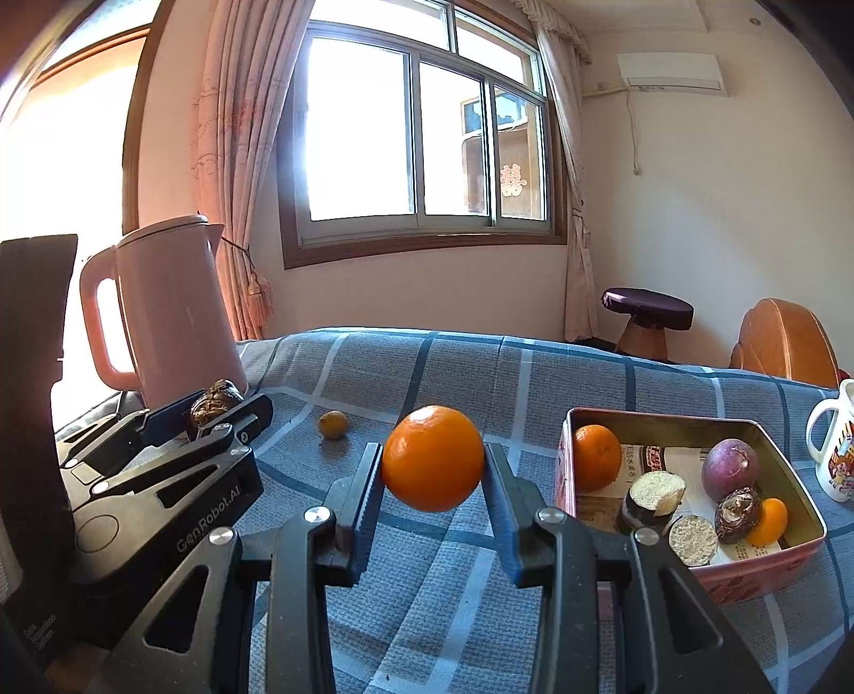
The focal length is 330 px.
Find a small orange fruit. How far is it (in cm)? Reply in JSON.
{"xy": [434, 451], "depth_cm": 10.3}
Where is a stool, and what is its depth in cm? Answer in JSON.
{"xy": [654, 312], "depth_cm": 148.5}
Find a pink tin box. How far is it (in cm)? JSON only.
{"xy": [641, 425], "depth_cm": 22.3}
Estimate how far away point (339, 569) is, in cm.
6.2
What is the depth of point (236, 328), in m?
0.851
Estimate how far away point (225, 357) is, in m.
0.315
